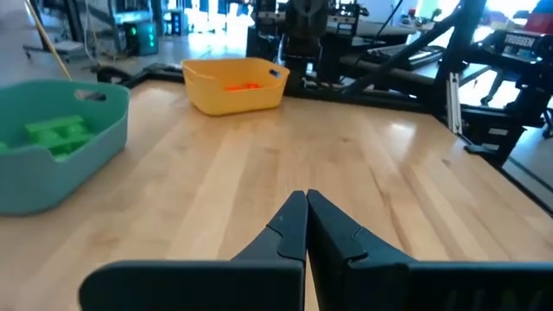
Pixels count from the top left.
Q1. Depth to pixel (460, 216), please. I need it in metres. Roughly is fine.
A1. 0.35 m

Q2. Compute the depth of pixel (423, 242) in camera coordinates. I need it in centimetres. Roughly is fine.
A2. 30 cm

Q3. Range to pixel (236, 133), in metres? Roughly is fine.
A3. 0.49 m

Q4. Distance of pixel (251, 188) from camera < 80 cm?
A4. yes

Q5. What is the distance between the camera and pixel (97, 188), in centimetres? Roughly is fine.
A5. 32 cm

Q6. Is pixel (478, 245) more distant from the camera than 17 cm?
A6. yes

